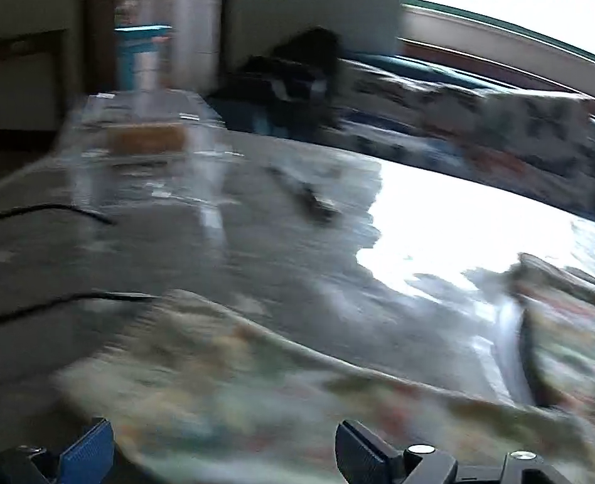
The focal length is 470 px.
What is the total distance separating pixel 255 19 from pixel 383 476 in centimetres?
219.4

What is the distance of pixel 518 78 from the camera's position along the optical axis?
2067 mm

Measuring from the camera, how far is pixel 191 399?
0.641ft

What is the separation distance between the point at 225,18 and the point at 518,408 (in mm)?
2186

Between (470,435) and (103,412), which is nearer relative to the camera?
(103,412)

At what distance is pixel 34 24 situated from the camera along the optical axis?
2.14 meters

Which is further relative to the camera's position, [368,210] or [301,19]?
[301,19]

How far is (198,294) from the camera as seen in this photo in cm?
27.6

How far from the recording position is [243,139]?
0.58 metres

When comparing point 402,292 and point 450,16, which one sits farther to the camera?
point 450,16

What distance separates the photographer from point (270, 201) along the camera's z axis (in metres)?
0.41

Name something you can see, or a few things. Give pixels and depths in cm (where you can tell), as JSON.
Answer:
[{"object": "pen", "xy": [304, 193], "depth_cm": 43.4}, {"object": "glossy tabletop", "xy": [160, 237], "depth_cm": 33.5}, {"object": "clear plastic container", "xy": [147, 137]}]

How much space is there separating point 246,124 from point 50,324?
1199 mm

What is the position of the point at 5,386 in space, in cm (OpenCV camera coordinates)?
(-14.2, 6.7, 18.7)

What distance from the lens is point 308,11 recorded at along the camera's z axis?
6.327ft

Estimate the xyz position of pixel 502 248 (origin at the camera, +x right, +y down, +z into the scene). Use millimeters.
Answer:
(192, 0, 406)

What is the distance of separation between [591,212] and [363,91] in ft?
3.51

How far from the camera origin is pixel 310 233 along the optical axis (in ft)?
1.21
